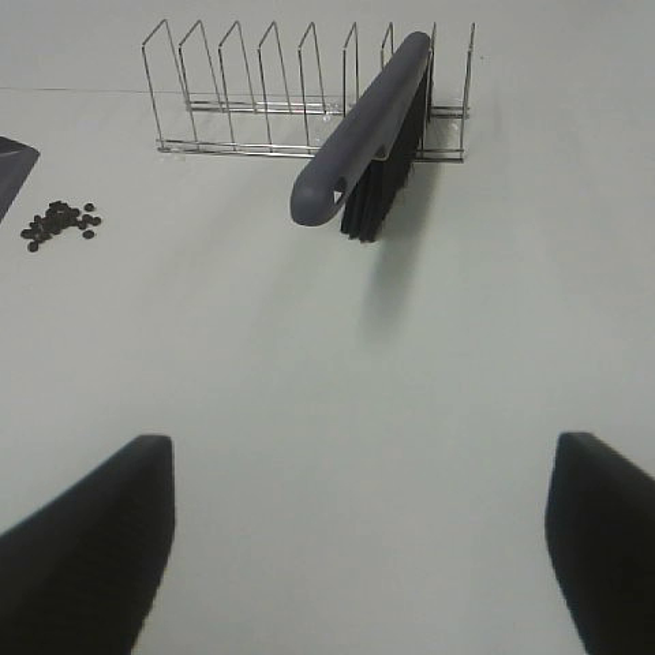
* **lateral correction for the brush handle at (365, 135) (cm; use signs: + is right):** +1.1
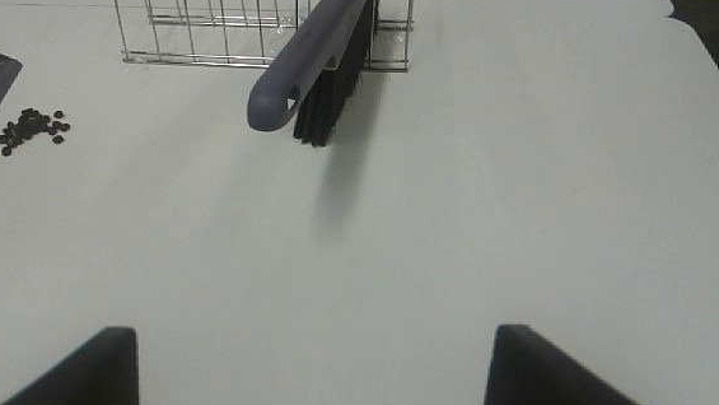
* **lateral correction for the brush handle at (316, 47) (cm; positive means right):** +1.1
